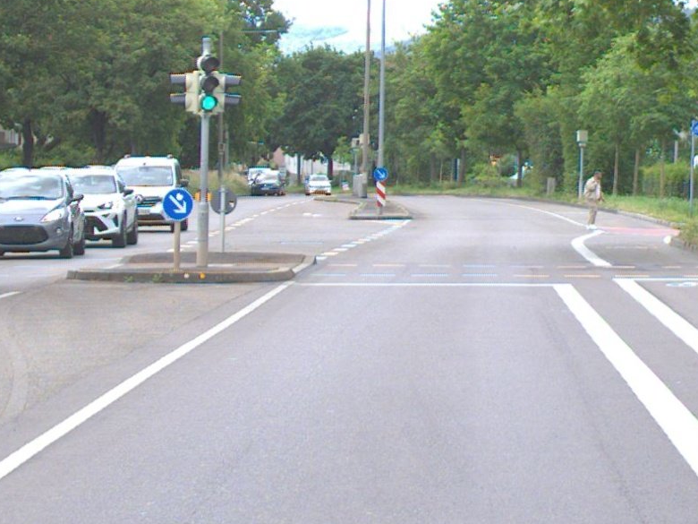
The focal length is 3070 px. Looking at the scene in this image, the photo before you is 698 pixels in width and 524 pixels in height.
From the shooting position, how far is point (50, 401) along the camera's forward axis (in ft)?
63.0

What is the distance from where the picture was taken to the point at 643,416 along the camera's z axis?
1820 centimetres

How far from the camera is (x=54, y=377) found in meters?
20.9

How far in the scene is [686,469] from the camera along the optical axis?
1505 cm
